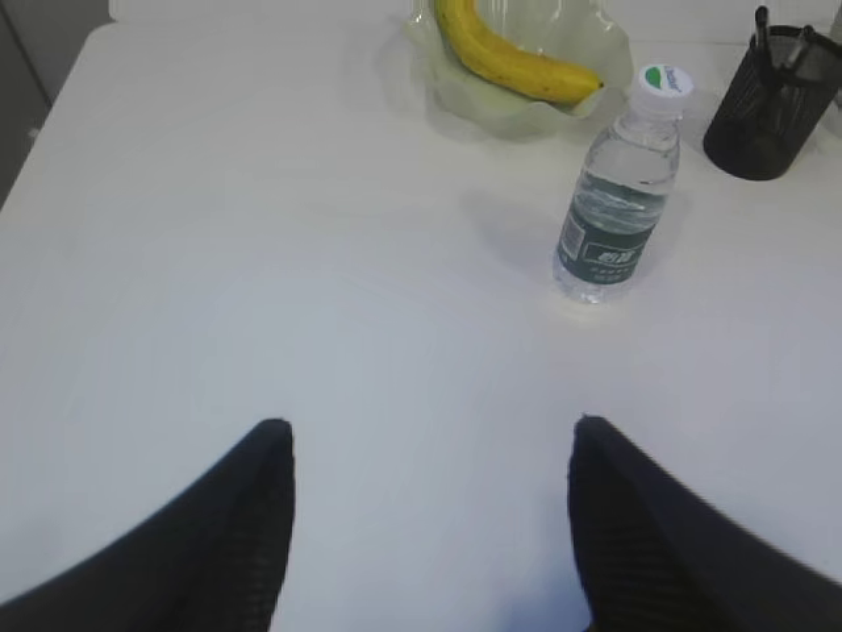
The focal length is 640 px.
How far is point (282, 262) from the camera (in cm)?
48.9
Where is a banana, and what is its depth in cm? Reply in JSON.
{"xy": [542, 78], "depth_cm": 59.4}
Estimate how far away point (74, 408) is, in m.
0.41
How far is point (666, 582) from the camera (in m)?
0.08
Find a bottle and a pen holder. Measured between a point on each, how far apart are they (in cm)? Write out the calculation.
Bottle: at (626, 178), depth ≈ 39.2 cm
Pen holder: at (772, 105), depth ≈ 51.9 cm
Offset in the image plane ≈ 17.5 cm
Depth offset = 51.9 - 39.2 = 12.7 cm
Straight-line distance = √(offset in the image plane² + depth offset²) = √(17.5² + 12.7²) = 21.6 cm
